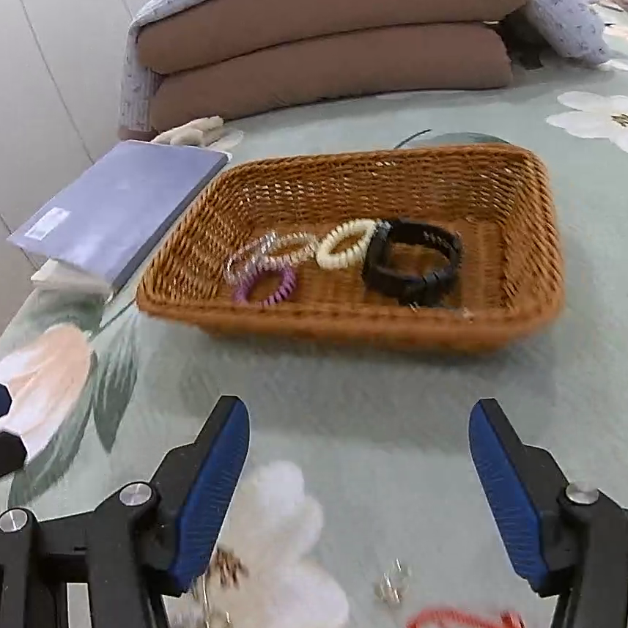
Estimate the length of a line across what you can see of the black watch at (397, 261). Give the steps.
Real size ≈ 6.0 cm
Opposite edges: (365, 256), (458, 271)
Size in pixels = √((458 - 365)² + (271 - 256)²) = 94 px
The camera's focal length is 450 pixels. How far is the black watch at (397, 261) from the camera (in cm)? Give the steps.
Distance from the camera = focal length · real size / size in pixels = 450 · 6.0 / 94 = 28.7 cm
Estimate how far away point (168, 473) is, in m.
0.080
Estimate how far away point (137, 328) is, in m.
0.361
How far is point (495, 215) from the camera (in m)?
0.350
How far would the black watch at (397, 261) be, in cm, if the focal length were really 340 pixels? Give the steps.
Distance from the camera = focal length · real size / size in pixels = 340 · 6.0 / 94 = 21.7 cm
